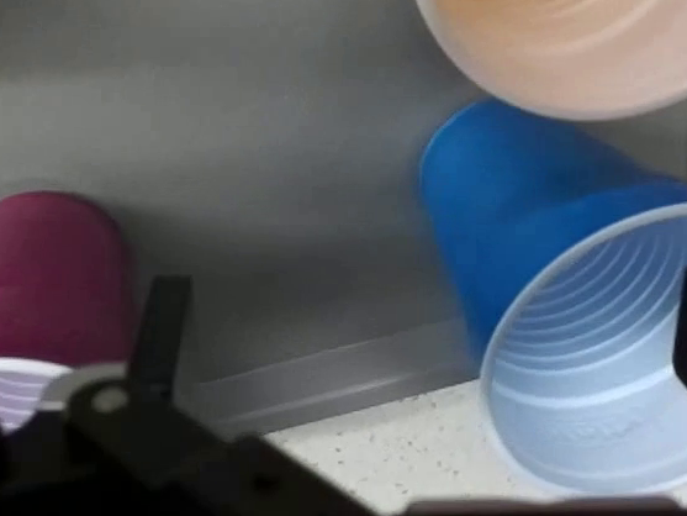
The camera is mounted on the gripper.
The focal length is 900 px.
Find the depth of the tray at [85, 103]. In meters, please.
0.29
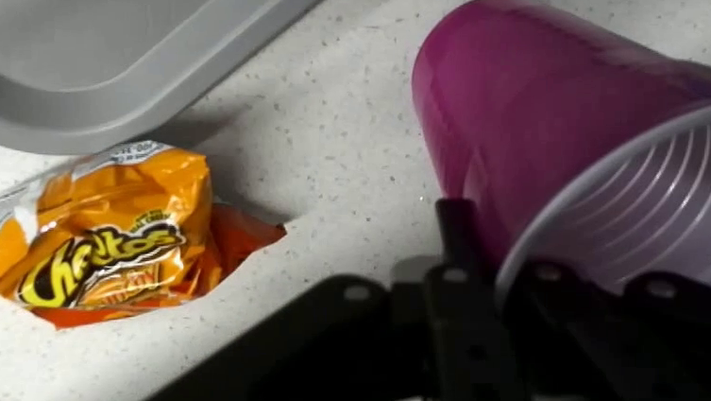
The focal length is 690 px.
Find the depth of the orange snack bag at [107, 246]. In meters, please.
0.25
